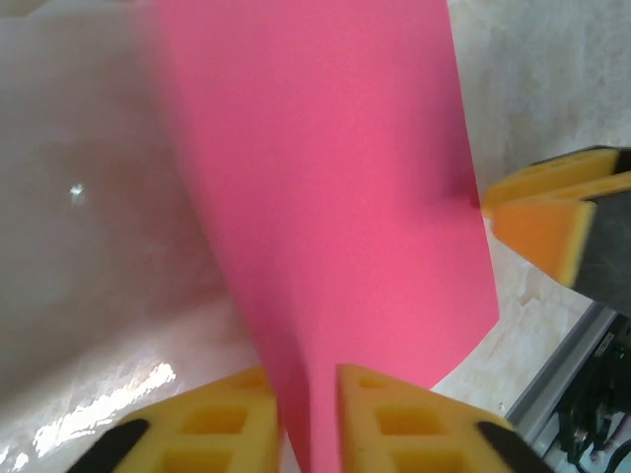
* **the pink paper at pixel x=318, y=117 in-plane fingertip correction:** Right by 0.002 m, up by 0.049 m
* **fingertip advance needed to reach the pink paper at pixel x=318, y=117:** 0.080 m
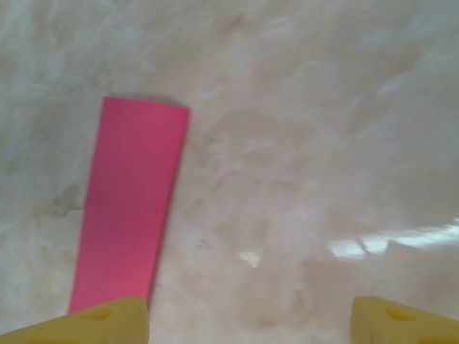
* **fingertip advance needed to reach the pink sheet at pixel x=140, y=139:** 0.203 m
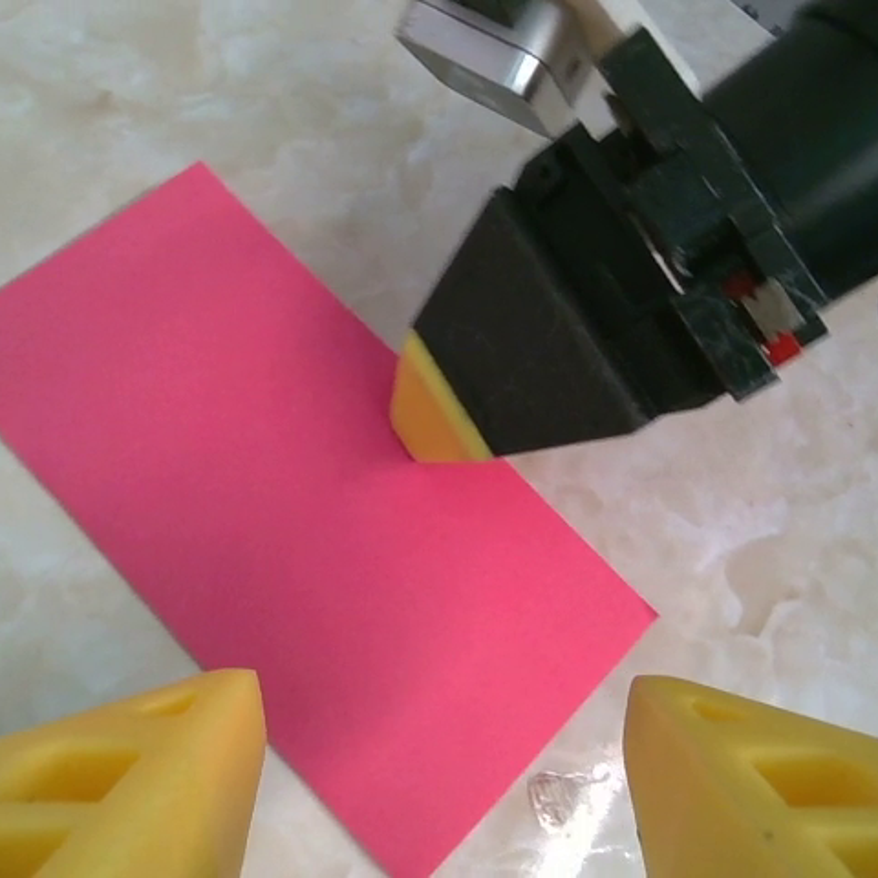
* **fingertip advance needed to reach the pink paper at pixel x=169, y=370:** 0.133 m
